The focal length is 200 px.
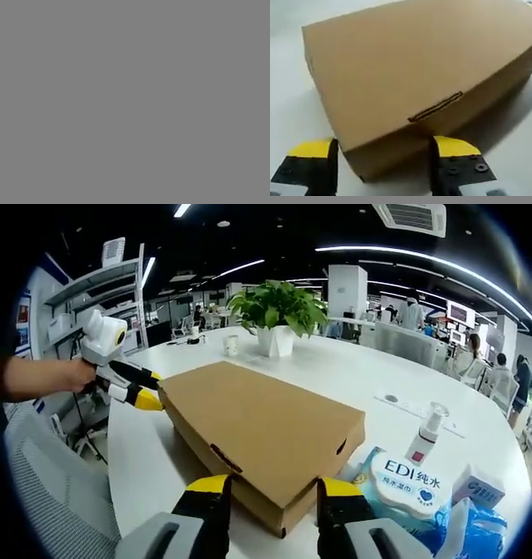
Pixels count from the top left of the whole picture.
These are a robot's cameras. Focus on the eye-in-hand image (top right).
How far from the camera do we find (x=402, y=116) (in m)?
0.11

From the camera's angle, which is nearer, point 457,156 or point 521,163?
point 457,156

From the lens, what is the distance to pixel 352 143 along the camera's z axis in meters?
0.10

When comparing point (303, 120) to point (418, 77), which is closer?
point (418, 77)

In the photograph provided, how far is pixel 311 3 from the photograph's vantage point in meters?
0.41

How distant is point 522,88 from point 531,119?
5.5 cm

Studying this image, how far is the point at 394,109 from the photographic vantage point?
0.11 m

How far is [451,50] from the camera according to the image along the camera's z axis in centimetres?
14.8

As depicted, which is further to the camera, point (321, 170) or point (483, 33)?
point (483, 33)

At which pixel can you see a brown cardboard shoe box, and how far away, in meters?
(431,58), 0.142 meters

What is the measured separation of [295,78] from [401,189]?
0.21 metres

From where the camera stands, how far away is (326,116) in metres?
0.22

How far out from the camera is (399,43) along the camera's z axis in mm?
151

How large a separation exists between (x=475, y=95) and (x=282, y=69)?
273 mm

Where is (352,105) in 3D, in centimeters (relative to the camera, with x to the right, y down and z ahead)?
(-2.8, 0.5, 11.5)

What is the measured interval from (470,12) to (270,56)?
1.046 ft

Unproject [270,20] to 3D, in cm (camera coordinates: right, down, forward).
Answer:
(-30.4, -16.7, 35.6)

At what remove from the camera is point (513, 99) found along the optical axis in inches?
9.60
